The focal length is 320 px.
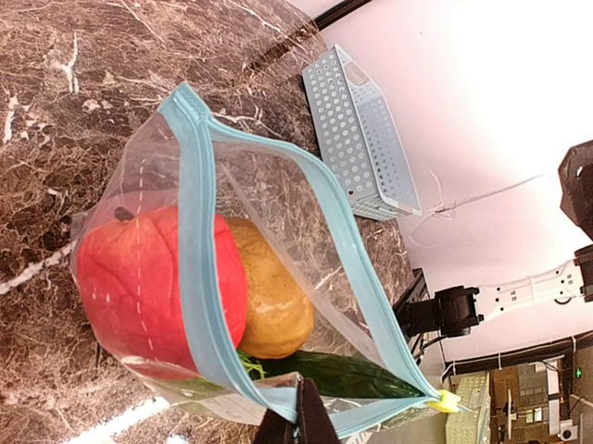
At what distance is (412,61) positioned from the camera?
26.55 inches

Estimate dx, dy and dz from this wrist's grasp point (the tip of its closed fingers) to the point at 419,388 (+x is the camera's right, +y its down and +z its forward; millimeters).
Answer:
(53, 16, 22)

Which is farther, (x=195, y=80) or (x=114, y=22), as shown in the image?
(x=195, y=80)

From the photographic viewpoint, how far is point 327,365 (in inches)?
5.50

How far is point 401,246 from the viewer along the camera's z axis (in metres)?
0.668

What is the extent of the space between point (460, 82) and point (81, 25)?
0.735 m

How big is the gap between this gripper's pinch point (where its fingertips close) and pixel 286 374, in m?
0.057

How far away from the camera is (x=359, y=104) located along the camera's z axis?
2.157ft

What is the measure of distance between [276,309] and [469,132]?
692 mm

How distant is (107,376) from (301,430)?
0.169m

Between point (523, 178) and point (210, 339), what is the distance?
75.4 cm

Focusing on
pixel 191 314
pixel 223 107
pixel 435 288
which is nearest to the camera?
pixel 191 314

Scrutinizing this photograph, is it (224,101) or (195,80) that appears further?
(224,101)

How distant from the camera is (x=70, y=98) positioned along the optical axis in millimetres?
196

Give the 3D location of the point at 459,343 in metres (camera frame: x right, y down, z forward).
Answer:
(0.445, 0.314, 0.707)

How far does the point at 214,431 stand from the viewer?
0.213 m

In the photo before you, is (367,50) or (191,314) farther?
(367,50)

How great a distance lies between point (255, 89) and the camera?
1.309 feet

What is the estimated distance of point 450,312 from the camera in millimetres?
481

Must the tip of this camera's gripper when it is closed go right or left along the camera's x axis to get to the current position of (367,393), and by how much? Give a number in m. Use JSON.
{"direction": "right", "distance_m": 0.032}

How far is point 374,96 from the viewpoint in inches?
24.97

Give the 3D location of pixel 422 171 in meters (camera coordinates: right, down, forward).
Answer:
(0.323, -0.125, 0.711)

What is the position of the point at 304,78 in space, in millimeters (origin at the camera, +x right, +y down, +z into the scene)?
(28, -254, 517)

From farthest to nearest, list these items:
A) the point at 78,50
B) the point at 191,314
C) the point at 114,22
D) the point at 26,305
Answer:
the point at 114,22, the point at 78,50, the point at 26,305, the point at 191,314

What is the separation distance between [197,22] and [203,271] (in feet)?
1.307

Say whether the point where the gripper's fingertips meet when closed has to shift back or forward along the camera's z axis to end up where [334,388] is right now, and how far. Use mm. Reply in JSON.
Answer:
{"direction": "forward", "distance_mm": 40}

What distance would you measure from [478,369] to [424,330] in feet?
1.093
